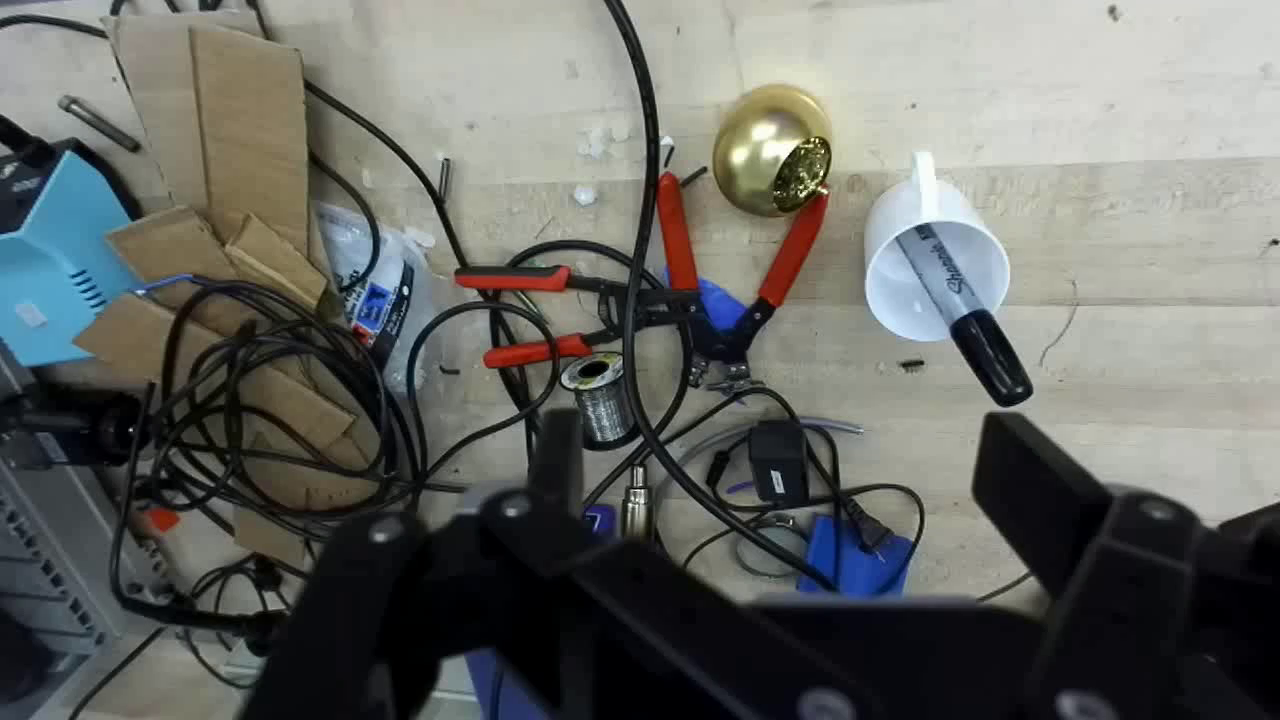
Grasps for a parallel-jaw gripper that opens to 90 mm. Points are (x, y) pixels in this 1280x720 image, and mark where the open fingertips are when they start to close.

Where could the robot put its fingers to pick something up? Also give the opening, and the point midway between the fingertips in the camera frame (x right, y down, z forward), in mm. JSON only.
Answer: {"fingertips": [[885, 293], [1030, 218]], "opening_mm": 80, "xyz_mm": [166, -56, 393]}

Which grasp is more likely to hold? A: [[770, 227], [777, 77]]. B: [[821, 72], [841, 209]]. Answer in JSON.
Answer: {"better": "A", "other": "slips"}

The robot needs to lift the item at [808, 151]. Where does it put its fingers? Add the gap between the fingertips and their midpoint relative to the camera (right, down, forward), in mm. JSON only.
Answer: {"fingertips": [[697, 146], [849, 161]], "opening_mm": 86, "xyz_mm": [73, -119, 419]}

